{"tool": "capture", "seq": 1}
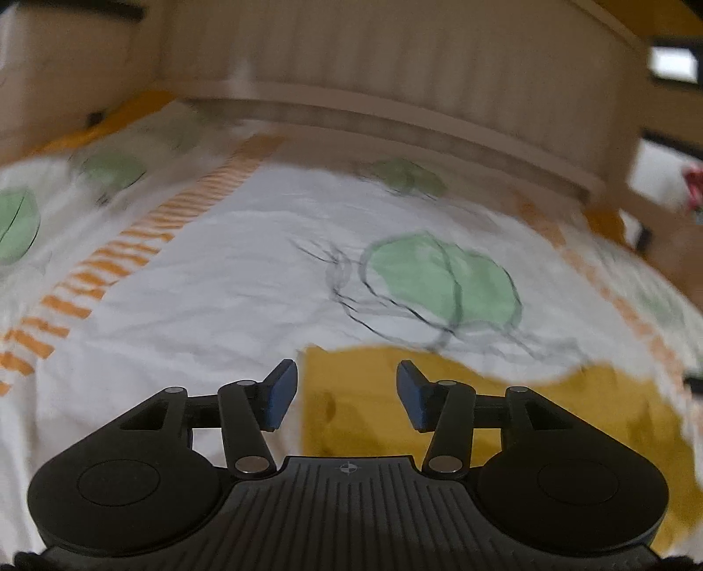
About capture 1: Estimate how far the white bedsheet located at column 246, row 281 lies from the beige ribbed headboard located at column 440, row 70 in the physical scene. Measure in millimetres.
988 millimeters
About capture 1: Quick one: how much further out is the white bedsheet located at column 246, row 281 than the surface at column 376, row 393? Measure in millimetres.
101 millimeters
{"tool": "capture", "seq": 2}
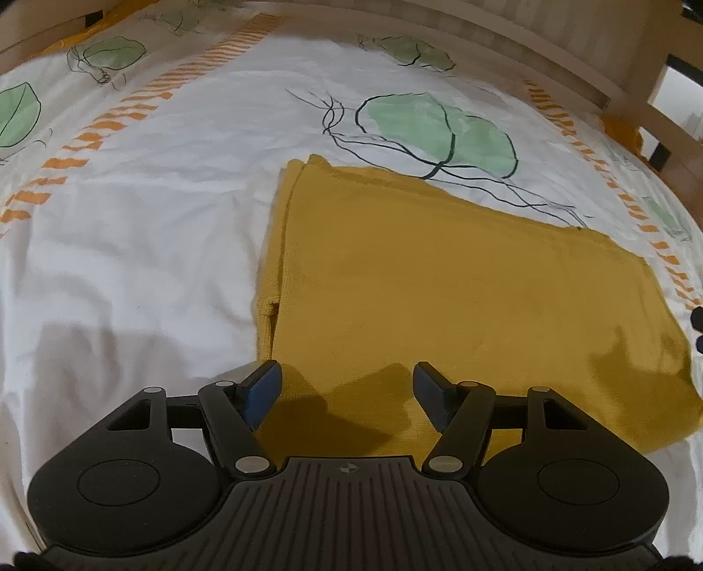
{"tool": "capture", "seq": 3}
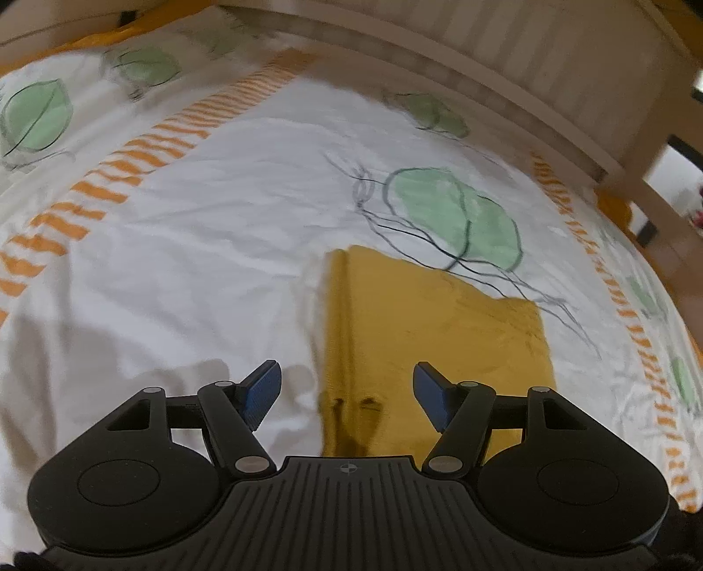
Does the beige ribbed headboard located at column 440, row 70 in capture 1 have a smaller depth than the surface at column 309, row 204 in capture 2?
No
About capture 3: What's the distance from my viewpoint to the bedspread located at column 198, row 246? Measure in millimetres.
243 millimeters
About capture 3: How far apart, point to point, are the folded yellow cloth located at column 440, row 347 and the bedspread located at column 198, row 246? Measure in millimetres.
210 millimeters
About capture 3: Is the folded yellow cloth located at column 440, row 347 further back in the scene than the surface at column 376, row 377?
Yes
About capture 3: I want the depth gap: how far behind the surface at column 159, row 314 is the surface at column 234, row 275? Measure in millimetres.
46 millimeters
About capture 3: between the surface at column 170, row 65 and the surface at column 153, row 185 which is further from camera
The surface at column 170, row 65
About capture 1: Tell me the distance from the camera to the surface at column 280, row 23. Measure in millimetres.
780 millimeters
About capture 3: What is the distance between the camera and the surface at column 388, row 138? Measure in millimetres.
559 millimeters
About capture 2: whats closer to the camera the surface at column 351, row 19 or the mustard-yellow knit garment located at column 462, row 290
The mustard-yellow knit garment located at column 462, row 290
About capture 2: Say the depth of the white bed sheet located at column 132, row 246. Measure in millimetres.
172 millimeters
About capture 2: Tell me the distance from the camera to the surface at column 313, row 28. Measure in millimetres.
640 millimeters
